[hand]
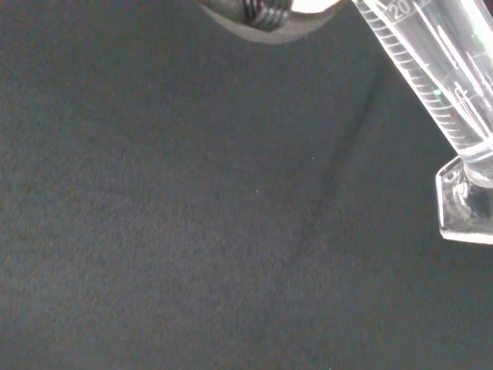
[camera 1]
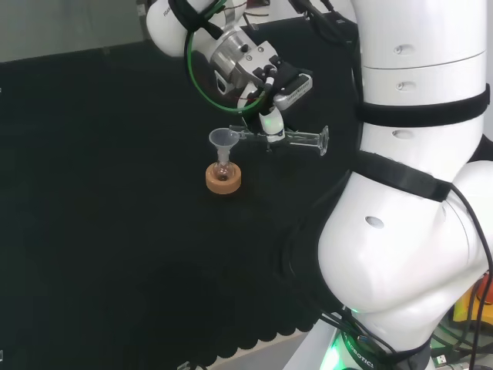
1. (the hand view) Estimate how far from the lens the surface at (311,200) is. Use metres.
0.292
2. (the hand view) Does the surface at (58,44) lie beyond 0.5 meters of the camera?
No.
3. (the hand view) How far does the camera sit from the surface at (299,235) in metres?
0.296
